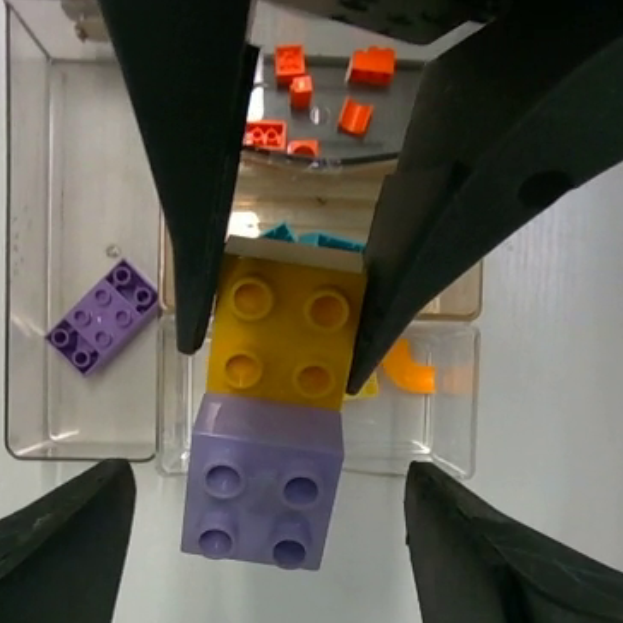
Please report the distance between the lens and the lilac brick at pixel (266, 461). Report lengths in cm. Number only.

13.9

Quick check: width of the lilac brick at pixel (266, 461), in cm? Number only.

3.1

